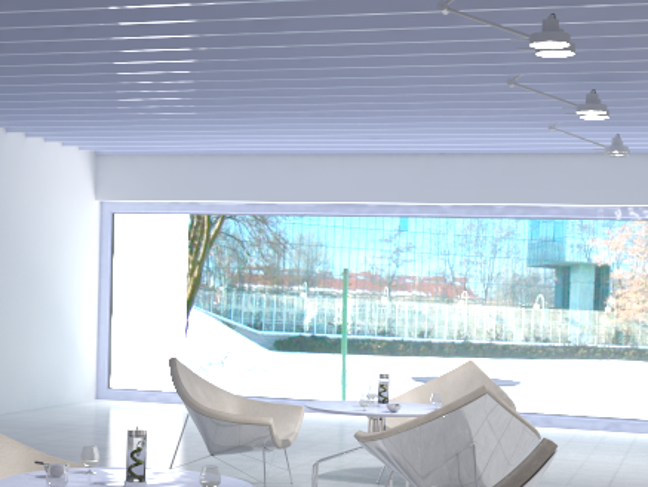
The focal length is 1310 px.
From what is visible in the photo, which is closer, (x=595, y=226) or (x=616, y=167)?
(x=616, y=167)

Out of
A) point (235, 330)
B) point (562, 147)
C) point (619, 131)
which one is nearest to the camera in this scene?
point (619, 131)

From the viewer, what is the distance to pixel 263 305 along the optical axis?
47.5ft

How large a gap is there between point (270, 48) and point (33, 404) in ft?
18.6

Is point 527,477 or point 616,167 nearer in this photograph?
point 527,477

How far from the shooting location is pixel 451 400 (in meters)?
8.41

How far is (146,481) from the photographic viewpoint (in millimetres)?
4082

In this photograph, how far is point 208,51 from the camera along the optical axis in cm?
757

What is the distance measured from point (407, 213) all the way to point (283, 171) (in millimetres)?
1238

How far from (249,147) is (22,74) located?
166 inches

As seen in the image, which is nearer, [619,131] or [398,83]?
[398,83]

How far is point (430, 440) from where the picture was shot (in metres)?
6.20

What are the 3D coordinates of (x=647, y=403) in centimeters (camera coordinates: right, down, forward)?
(325, 161, 1330)

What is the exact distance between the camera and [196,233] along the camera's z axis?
14.7 meters

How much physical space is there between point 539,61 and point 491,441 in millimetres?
2276

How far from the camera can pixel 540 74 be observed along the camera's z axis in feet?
26.6

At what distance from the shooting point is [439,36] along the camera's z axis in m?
6.84

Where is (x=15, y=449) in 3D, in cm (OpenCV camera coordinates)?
(-119, 79, 496)

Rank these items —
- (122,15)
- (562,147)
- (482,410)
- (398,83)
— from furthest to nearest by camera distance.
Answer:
(562,147)
(398,83)
(122,15)
(482,410)

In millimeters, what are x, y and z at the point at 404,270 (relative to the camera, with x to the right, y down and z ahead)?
(846, 298, 14057)

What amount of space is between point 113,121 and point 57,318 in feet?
8.09

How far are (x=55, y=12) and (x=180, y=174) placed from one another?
6.24m

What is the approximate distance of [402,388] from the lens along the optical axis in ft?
45.9
